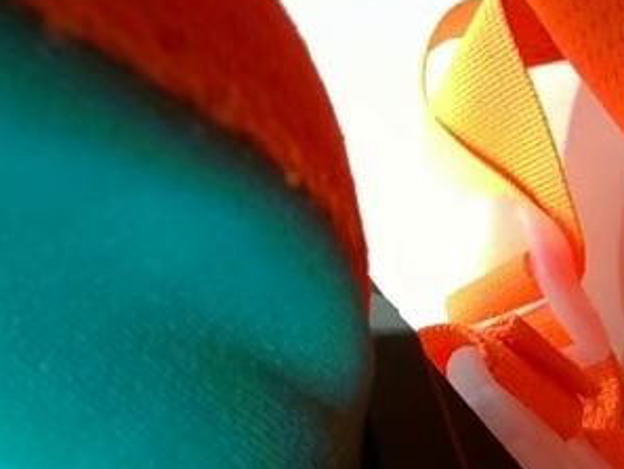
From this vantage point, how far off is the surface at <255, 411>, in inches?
2.3 in
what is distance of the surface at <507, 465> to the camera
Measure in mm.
68 mm
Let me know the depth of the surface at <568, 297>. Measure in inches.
5.5 in
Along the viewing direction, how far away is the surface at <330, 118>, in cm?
6.3 cm
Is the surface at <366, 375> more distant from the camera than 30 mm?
Yes
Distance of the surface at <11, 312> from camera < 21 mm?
No
